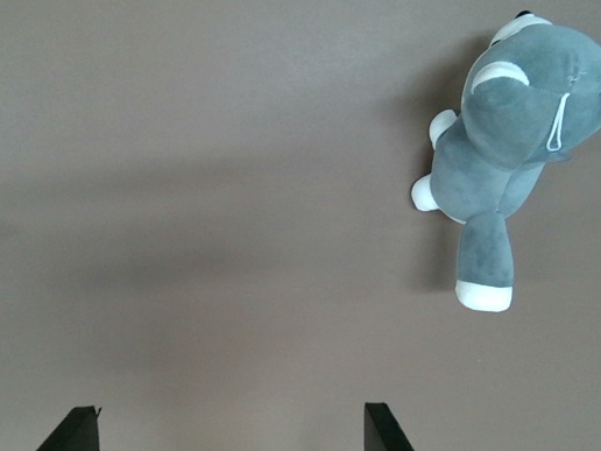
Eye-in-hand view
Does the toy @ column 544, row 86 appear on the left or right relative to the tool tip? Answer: Right for the toy @ column 544, row 86.
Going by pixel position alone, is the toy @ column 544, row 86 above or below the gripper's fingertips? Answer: The toy @ column 544, row 86 appears above the gripper's fingertips in the image.
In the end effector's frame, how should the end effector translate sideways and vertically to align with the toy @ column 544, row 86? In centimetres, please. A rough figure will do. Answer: Go 23 centimetres to the right and 16 centimetres up.
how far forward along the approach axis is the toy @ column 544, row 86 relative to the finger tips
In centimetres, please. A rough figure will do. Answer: 20 centimetres or so.
